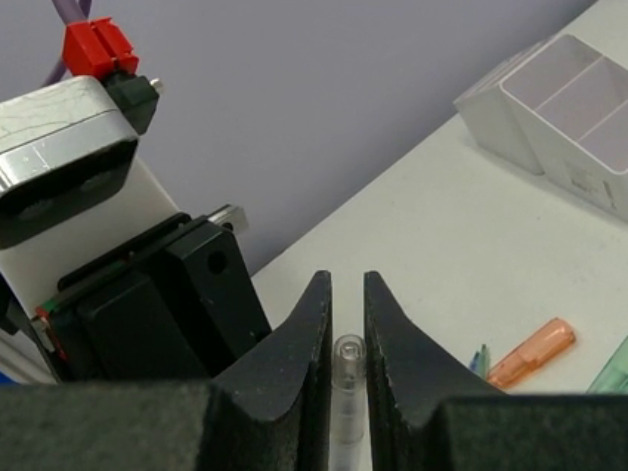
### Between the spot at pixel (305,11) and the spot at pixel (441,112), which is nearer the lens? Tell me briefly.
Closer: the spot at pixel (305,11)

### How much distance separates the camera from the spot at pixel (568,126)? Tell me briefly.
22.2 inches.

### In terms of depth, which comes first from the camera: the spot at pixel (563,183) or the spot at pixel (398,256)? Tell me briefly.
Should be the spot at pixel (563,183).

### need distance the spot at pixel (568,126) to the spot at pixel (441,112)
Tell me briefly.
Estimated: 13.6 inches.

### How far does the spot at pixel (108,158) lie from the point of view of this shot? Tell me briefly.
About 6.2 inches.

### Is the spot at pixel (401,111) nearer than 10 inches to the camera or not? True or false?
False

